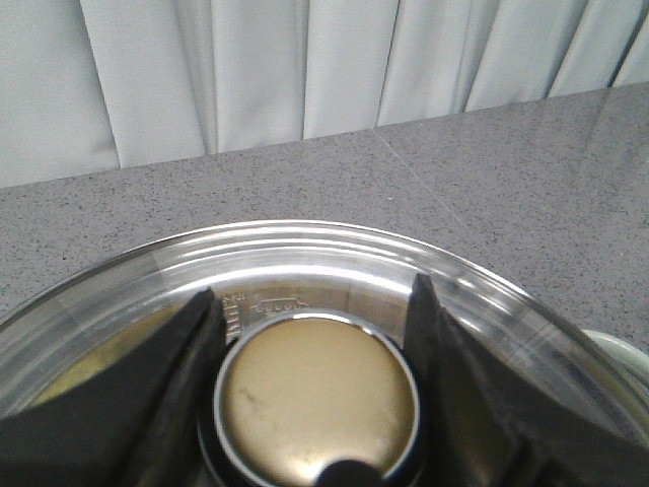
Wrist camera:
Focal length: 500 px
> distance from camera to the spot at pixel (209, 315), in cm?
10.8 cm.
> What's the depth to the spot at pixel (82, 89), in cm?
42.1 cm.
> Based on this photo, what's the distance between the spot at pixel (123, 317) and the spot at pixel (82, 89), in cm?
30.3 cm.
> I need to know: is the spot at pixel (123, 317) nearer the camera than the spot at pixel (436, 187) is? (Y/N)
Y.
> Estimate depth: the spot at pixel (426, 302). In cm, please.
11.5 cm.
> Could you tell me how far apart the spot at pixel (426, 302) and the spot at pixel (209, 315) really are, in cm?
4.9 cm.
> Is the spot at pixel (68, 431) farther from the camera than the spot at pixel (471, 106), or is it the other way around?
The spot at pixel (471, 106).
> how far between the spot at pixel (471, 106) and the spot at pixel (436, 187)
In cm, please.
18.6 cm.
